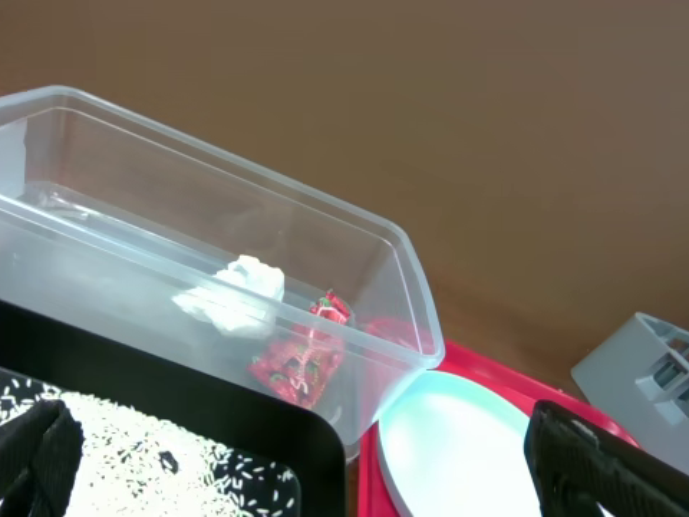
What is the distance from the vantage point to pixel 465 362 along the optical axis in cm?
47.3

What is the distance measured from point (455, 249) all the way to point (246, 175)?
1.159 feet

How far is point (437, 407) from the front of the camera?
1.302 ft

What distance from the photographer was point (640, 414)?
19.04 inches

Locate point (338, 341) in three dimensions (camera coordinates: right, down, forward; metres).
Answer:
(-0.004, 0.044, 0.252)

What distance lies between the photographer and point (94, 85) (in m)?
0.529

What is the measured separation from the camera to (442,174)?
59.9 cm

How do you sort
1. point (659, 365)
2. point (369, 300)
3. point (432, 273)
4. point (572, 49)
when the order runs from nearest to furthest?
point (369, 300) → point (659, 365) → point (572, 49) → point (432, 273)

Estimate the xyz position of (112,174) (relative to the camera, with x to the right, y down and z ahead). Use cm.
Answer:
(-19.9, -7.2, 38.4)

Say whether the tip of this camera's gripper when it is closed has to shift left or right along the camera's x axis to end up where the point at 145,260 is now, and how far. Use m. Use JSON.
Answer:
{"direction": "left", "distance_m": 0.091}

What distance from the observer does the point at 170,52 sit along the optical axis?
0.517m

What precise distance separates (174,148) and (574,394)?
19.59 inches

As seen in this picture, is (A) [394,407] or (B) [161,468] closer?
(B) [161,468]

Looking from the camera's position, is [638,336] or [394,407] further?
[638,336]

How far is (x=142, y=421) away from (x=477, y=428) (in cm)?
27.3

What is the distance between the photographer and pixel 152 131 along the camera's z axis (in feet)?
1.208

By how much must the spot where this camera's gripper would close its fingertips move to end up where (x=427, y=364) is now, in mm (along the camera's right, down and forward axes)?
(55, 25, 169)

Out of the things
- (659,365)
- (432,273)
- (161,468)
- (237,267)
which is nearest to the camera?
(161,468)

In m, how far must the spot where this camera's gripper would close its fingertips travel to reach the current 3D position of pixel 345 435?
0.215

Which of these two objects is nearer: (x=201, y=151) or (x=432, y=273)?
(x=201, y=151)

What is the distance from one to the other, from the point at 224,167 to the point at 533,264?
1.522 ft

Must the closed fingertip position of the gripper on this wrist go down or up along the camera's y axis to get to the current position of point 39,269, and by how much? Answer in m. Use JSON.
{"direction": "up", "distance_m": 0.028}

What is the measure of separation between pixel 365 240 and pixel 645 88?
0.397 m

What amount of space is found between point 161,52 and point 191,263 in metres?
0.274

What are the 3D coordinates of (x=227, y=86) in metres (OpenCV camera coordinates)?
(-0.138, -0.202, 0.538)

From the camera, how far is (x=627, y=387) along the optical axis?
1.657 ft

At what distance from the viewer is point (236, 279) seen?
325mm
